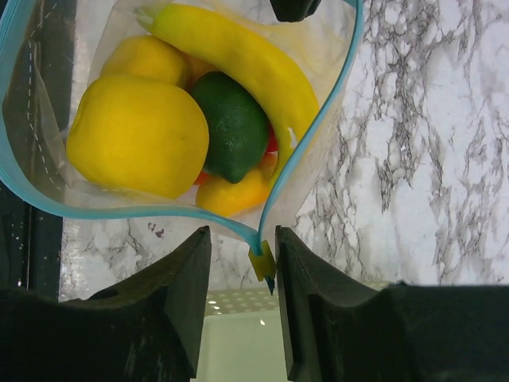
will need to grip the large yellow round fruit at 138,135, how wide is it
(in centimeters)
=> 7.1
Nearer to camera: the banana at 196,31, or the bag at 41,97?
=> banana
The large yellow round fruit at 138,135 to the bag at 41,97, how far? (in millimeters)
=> 210
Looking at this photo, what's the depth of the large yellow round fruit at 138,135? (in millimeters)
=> 154
